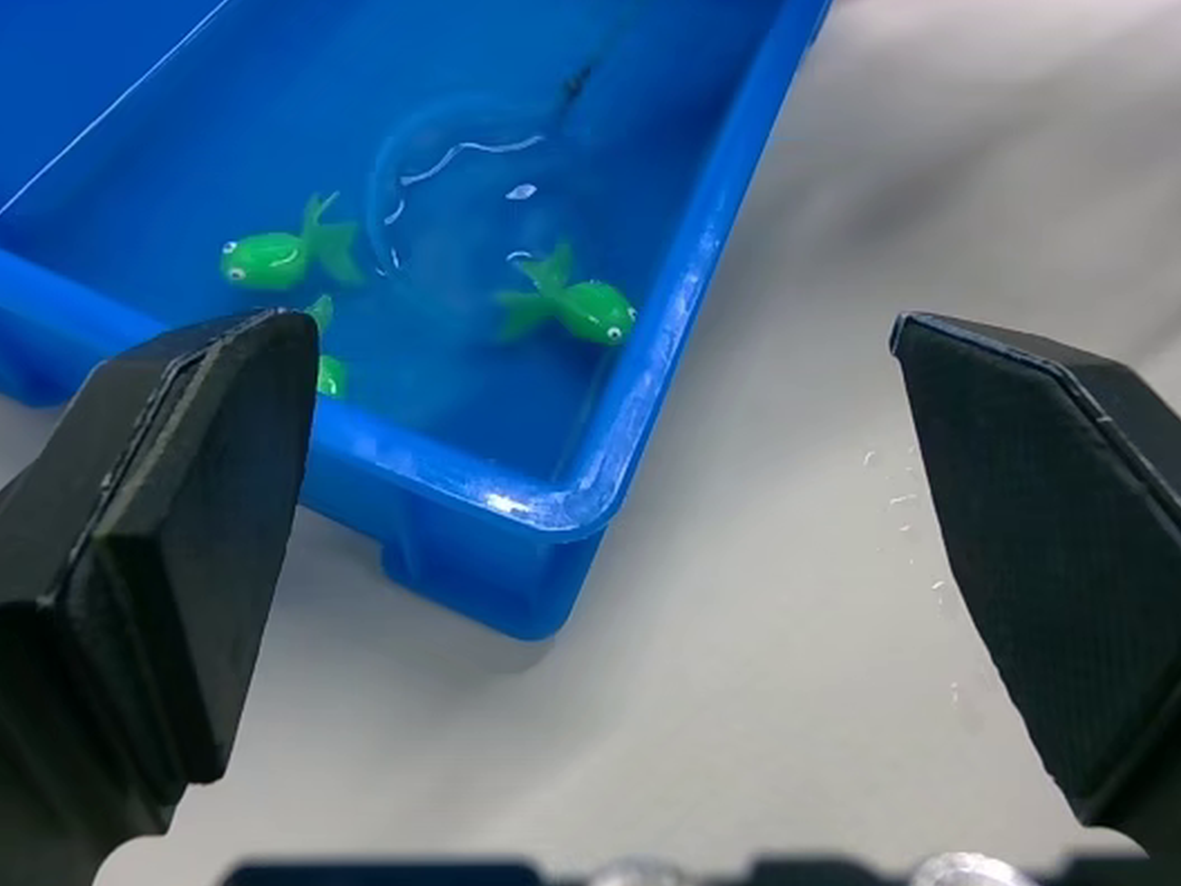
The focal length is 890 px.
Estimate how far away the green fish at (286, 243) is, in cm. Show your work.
Physical span ~ 3.4 cm
Endpoints: (222, 249), (354, 237)
Span in the image = sqrt((354 - 222)**2 + (249 - 237)**2) = 133 px
Distance = focal length * physical span / span in the image = 890 * 3.4 / 133 = 22.8 cm
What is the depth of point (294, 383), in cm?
9.0
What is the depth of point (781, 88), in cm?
20.6
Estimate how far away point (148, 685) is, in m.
0.062
